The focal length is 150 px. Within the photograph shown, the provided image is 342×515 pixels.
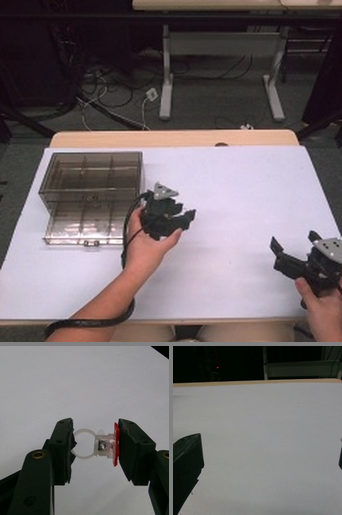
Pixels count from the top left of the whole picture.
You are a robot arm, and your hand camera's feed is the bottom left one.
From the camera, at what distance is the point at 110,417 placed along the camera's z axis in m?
0.24

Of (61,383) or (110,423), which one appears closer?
(110,423)

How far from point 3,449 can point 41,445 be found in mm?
43

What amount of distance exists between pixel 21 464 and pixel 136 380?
26.4cm

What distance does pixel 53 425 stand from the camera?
0.688ft

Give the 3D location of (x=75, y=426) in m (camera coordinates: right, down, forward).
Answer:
(-0.012, -0.005, 0.217)

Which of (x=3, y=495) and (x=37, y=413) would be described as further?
(x=37, y=413)

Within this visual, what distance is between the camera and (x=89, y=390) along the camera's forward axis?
0.27 metres

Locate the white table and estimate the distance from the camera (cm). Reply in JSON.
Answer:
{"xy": [22, 388], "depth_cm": 23.7}

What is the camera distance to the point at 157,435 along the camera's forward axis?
0.785 ft

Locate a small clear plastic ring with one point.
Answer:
(95,447)

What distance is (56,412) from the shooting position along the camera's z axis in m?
0.22

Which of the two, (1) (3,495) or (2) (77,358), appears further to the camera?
(2) (77,358)

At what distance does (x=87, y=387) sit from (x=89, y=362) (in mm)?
77

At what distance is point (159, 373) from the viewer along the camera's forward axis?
0.35 meters

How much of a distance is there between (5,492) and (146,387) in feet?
1.02

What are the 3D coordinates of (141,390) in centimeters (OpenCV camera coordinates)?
(11.0, -7.7, 29.5)

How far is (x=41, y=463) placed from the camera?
66mm

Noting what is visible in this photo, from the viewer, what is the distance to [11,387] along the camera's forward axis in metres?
0.23
